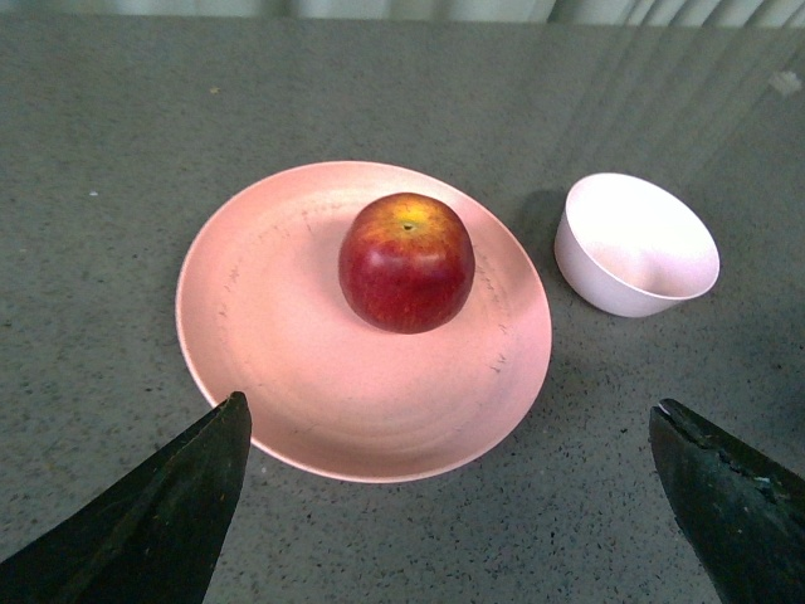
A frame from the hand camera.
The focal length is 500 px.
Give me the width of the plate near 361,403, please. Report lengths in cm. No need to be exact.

22 cm

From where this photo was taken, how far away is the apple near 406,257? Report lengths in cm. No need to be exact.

26 cm

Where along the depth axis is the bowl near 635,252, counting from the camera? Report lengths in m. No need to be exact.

0.40 m

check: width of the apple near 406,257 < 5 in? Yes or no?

yes

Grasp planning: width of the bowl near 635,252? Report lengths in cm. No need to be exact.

11 cm

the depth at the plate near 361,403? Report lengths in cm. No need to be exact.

28 cm

